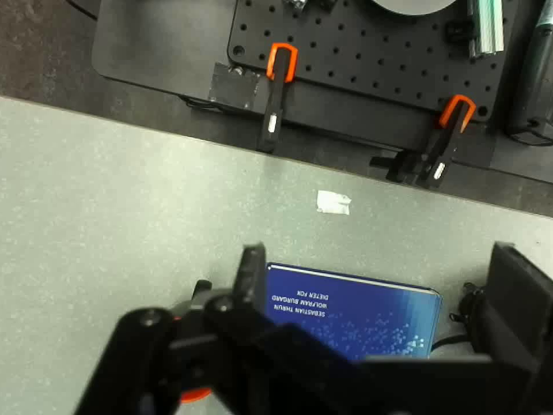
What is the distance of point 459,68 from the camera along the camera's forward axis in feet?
1.589

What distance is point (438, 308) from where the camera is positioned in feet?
1.609

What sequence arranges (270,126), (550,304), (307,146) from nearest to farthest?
(550,304)
(270,126)
(307,146)

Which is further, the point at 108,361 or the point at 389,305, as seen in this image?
the point at 389,305

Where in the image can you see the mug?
[194,396]

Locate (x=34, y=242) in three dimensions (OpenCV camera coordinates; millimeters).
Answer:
(-275, 40, 495)

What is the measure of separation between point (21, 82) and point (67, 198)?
1.273 metres

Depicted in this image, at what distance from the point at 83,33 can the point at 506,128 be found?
1469 mm

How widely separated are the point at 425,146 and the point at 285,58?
7.81 inches

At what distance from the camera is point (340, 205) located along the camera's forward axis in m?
0.506

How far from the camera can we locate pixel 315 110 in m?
0.497

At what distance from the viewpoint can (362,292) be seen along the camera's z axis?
0.480 m

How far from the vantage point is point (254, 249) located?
153 mm

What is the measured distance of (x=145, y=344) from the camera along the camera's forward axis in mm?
100

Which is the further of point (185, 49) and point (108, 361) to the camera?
point (185, 49)

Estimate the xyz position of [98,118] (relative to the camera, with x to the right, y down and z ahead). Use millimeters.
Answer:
(-201, -101, 488)

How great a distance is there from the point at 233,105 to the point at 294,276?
21.3 cm

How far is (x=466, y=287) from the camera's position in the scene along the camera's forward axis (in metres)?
0.516
